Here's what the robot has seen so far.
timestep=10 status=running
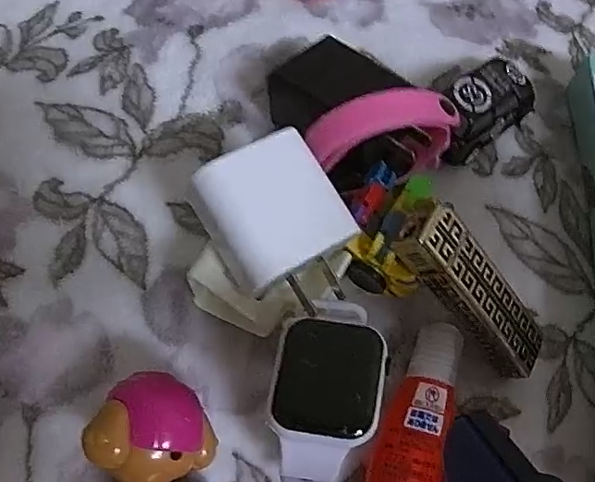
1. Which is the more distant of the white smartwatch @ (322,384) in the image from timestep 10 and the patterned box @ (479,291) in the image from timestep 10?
The patterned box
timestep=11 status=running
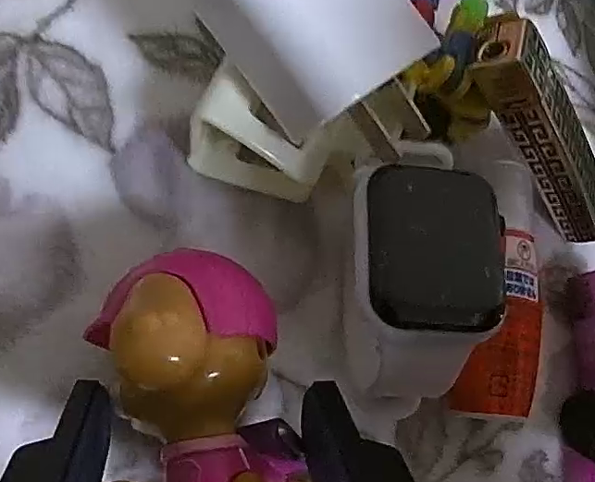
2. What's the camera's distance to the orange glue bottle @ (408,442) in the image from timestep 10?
Approximately 18.7 cm
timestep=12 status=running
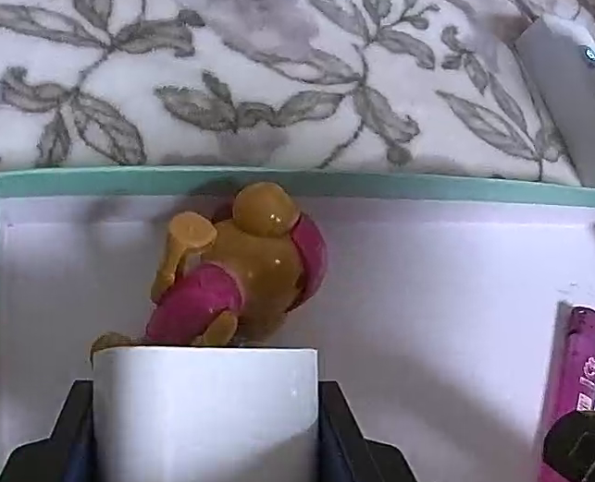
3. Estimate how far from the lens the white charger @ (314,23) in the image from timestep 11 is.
Approximately 11.0 cm
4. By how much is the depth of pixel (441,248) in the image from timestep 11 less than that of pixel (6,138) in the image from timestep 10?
12.5 cm
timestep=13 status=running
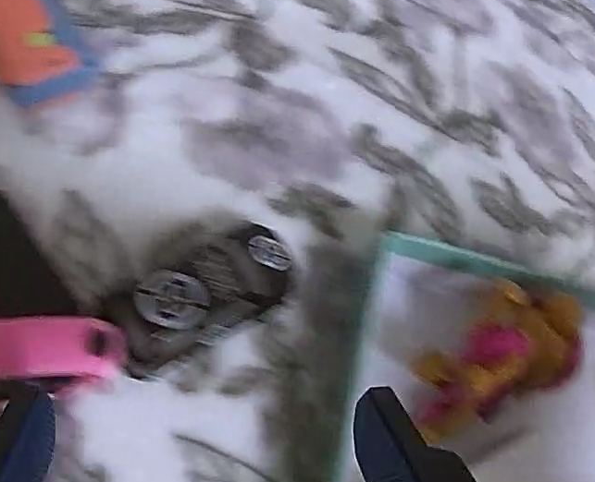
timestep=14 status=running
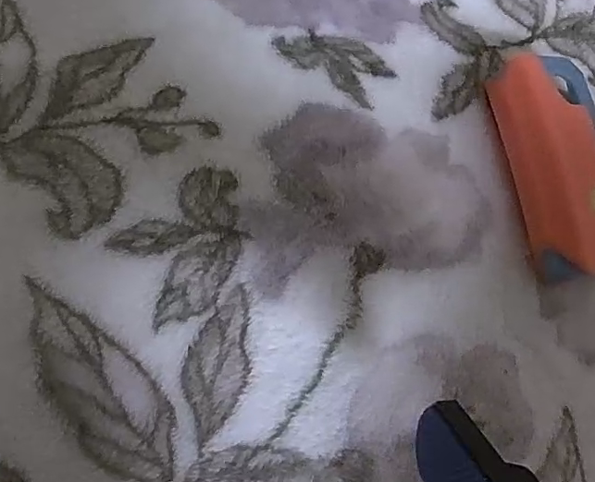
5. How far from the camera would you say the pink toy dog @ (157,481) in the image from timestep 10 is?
Approximately 17.0 cm
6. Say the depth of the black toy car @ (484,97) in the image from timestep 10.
Approximately 23.9 cm
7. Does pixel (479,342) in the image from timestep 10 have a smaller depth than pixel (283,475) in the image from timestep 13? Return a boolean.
False
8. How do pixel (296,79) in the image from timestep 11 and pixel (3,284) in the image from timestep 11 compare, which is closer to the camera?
Pixel (296,79) in the image from timestep 11
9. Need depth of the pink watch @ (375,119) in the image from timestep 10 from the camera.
Approximately 20.4 cm
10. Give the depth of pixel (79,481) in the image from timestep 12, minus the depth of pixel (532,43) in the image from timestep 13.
-24.5 cm
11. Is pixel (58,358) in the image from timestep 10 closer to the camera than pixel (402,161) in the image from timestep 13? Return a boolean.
True
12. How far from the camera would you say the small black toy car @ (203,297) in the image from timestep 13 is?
Approximately 17.8 cm
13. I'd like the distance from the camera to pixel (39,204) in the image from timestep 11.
Approximately 13.9 cm
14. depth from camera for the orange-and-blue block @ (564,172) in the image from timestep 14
Approximately 15.6 cm
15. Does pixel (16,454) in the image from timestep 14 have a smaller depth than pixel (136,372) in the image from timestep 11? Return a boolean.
False
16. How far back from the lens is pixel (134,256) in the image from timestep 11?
Approximately 14.3 cm
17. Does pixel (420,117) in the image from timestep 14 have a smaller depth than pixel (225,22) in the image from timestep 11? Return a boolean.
False
